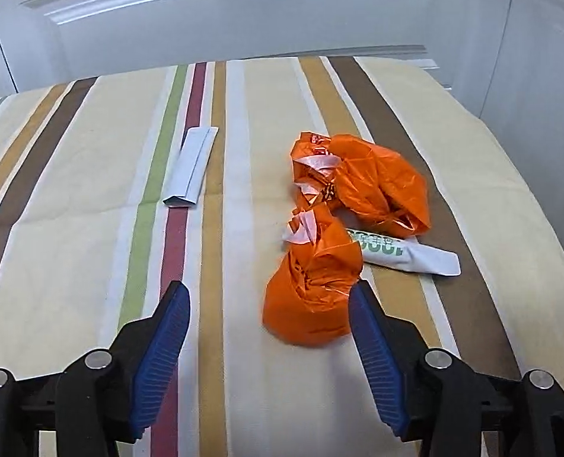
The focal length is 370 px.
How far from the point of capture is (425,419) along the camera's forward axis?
0.068 meters

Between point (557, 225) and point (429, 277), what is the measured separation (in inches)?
20.59

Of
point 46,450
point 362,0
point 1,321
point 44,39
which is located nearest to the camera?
point 46,450

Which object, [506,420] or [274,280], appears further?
[274,280]

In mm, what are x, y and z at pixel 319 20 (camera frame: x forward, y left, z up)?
(482, -58, 309)

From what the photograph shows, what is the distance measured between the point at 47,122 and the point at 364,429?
35.9 cm

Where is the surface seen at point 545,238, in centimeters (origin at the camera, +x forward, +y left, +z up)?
(19.5, -17.2, -1.0)

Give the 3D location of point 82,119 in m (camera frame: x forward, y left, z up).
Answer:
(0.290, 0.184, 0.098)

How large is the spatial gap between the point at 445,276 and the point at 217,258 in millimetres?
122

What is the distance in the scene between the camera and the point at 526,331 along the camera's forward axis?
0.509ft

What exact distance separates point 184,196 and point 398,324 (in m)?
0.155

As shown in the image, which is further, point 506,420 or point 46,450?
point 46,450

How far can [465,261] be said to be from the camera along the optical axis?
0.187 m

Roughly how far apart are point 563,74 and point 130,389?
64.5cm

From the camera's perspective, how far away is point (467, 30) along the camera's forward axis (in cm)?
55.6

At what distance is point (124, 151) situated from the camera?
25.5 cm

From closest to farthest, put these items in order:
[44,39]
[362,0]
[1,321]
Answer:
[1,321] < [44,39] < [362,0]

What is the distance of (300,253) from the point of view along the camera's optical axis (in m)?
0.157

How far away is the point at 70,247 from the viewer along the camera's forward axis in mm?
195

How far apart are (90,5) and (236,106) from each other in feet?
0.966

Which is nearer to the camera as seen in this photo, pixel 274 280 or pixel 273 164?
pixel 274 280

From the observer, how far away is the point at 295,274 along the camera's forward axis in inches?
5.99

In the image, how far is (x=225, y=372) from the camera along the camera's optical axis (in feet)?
0.495
